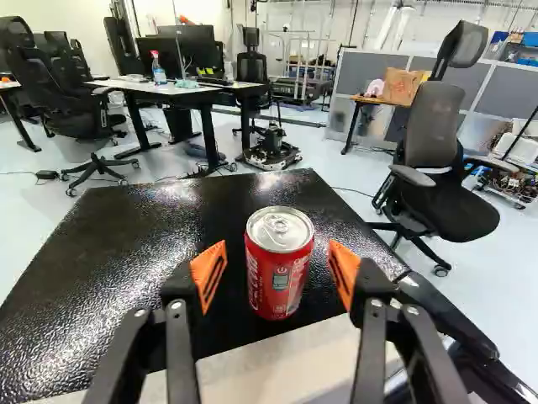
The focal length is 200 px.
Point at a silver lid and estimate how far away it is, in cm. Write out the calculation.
Pixel: (281, 229)
Opposite edges: (246, 229), (313, 229)
Apparent span = 313 - 246 = 67 px
Actual span: about 5.2 cm
Depth = focal length * actual span / apparent span = 200 * 5.2 / 67 = 15.5 cm
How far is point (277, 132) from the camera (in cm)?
220.3
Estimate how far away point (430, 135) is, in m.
1.08
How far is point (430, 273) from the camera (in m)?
1.25
